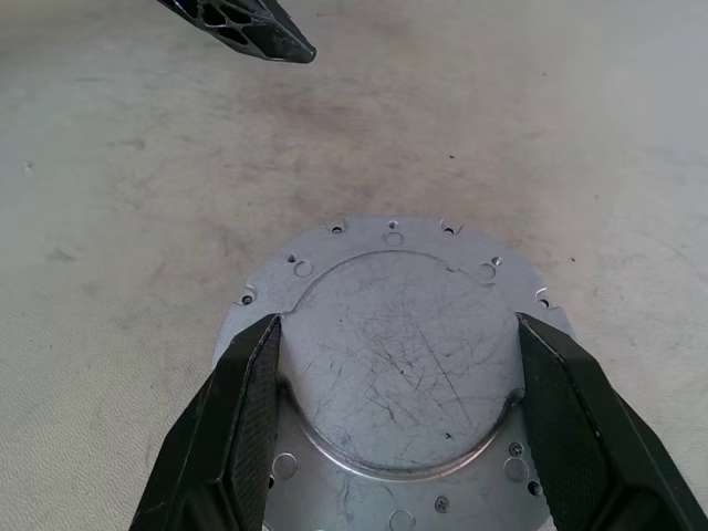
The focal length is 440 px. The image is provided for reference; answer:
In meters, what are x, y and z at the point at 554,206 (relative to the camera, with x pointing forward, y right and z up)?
(0.164, 0.078, 0.022)

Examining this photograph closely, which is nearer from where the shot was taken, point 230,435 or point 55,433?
point 230,435

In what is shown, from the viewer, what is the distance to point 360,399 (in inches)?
3.68

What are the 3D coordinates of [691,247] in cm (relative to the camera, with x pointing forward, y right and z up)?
(15.1, 12.0, 0.6)

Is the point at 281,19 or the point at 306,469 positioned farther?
the point at 281,19

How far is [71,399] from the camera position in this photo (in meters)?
0.118

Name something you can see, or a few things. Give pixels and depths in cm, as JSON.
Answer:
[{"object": "lid", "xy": [401, 364], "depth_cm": 9.8}]

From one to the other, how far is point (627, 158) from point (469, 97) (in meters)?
0.073

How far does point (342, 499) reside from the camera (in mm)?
85

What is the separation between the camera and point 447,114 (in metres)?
0.197

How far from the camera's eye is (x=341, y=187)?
17.1cm

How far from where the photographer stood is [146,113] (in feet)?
0.635

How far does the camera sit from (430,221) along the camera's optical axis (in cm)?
11.9

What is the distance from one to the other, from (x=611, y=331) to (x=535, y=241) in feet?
0.127

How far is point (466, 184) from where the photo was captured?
0.568ft

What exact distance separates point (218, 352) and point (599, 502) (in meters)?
0.081

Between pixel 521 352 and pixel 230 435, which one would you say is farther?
pixel 521 352

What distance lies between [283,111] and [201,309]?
103 mm
